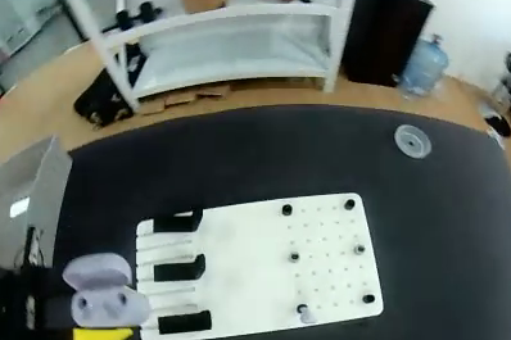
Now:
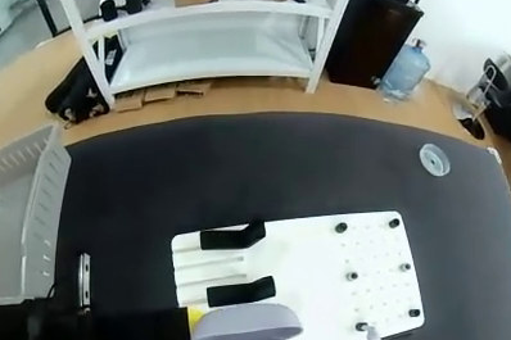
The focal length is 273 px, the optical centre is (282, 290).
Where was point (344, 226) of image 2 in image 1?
[289, 208]
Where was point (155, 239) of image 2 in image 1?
[125, 226]
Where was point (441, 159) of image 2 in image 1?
[421, 141]
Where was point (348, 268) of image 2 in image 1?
[291, 250]
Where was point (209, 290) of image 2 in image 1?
[156, 267]
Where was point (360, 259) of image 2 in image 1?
[307, 241]
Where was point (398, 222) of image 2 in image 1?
[354, 203]
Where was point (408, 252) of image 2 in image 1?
[367, 234]
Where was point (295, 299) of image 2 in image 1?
[232, 279]
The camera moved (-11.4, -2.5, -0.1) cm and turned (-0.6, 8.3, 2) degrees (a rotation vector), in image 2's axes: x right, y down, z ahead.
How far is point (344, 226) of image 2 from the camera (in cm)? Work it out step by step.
Same point in image 1: (289, 208)
Lens distortion: small
Without the rotation = (289, 208) rotated by (0.6, -8.3, -2) degrees = (246, 205)
Disparity in x = 246 − 344 = -98 px
Pixels from centre = 246 − 282 = -36 px
Depth = (focal length × move right − pixels from centre × move ahead) / disparity = (273 × (-11.4) − (-36) × (-0.1)) / (-98) = (-3112.2 − 3.6) / (-98) = -3115.8 / (-98) = 31.8 cm
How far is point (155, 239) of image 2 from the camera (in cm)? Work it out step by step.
Same point in image 1: (125, 226)
Lens distortion: too large to triangulate
Depth ≈ 29.2 cm
